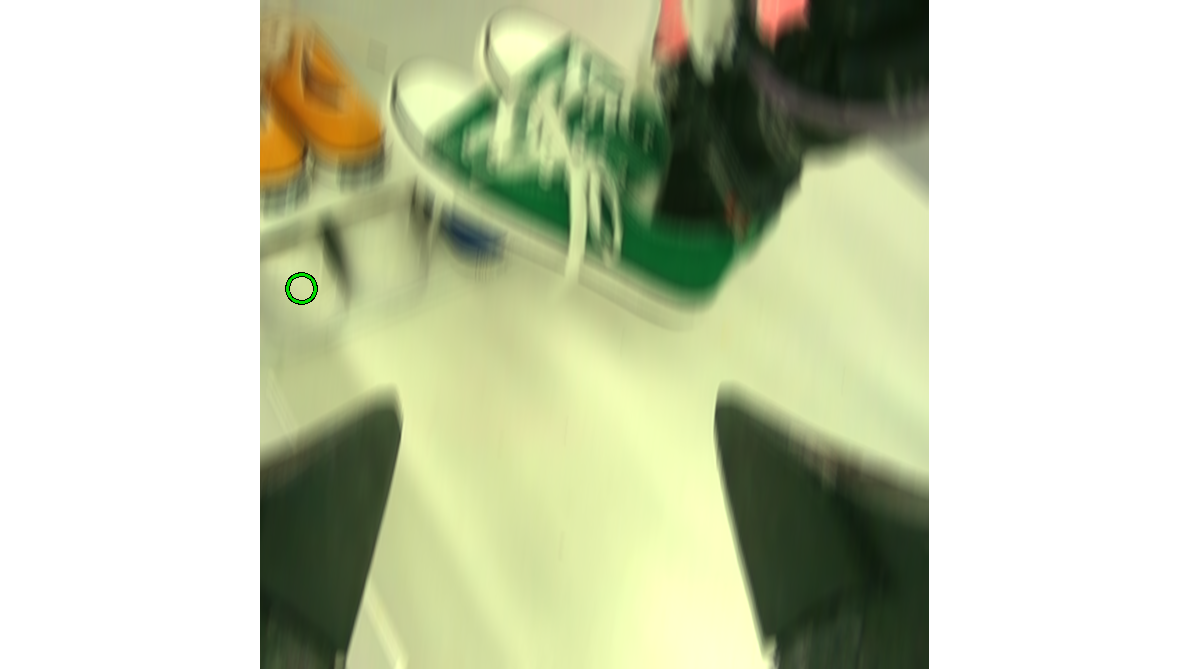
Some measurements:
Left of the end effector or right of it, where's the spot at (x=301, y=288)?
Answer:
Easy: left.
